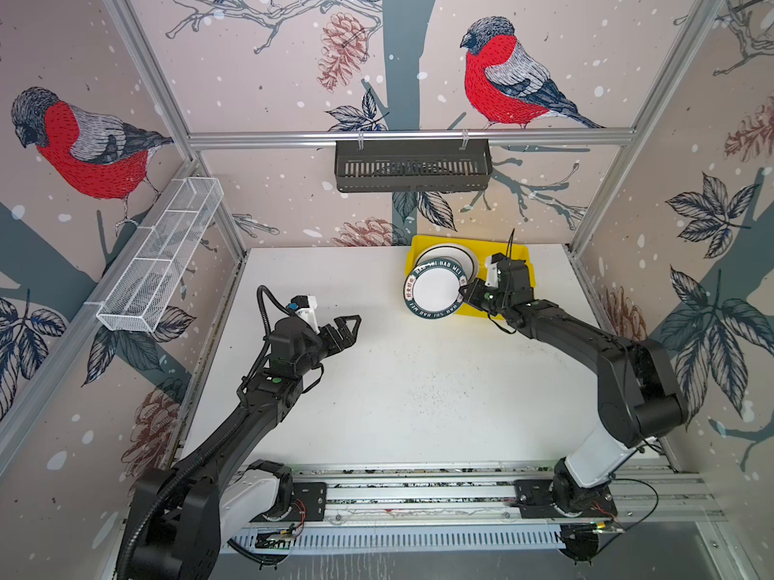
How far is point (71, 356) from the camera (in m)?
0.581
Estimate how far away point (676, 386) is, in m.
0.487
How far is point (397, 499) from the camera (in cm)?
75.5
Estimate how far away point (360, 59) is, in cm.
85.4
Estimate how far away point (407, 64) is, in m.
0.867
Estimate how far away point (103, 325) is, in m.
0.647
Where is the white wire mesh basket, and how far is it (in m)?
(143, 291), 0.733 m
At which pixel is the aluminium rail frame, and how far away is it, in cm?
(424, 496), 75.6 cm
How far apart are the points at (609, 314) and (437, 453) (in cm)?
71.1
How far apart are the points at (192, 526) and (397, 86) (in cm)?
95.2
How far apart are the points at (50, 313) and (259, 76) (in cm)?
64.5
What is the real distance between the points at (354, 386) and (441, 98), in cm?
79.0
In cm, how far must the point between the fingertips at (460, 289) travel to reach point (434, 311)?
9.2
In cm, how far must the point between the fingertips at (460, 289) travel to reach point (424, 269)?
12.4
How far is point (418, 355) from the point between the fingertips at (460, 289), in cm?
21.9
